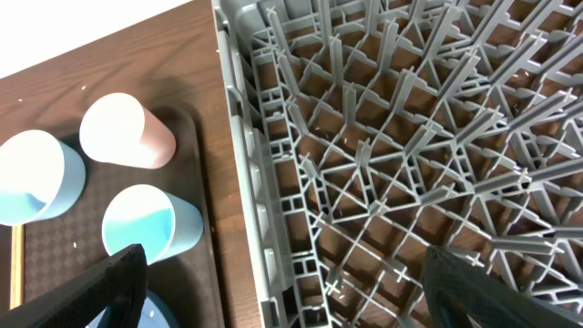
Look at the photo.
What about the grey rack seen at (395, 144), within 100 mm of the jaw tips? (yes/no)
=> No
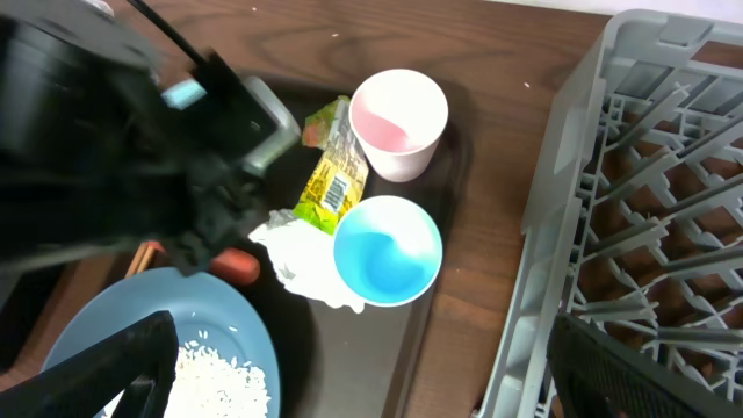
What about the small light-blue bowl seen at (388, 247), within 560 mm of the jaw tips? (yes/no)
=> Yes
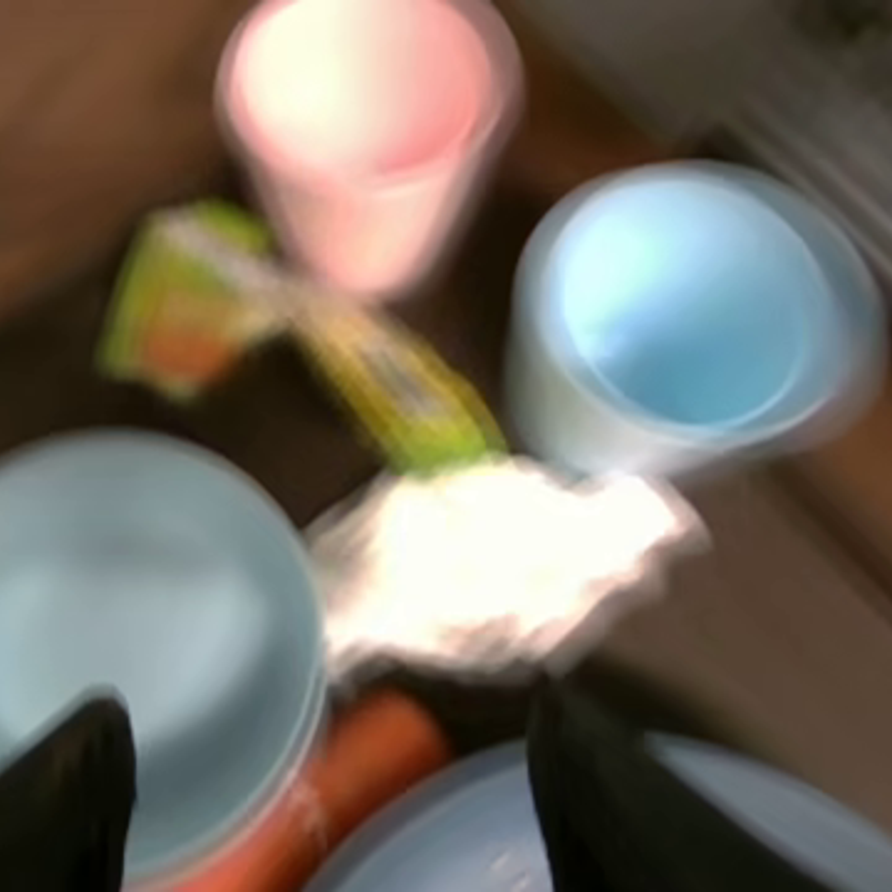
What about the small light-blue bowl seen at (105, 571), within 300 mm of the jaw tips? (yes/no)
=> Yes
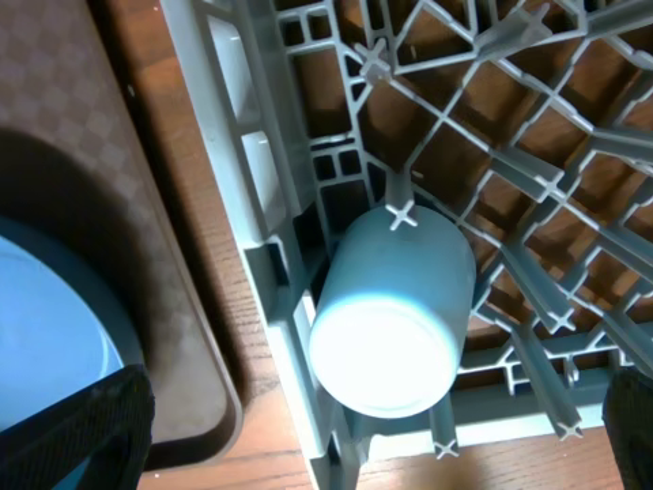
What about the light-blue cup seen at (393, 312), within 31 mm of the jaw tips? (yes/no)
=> No
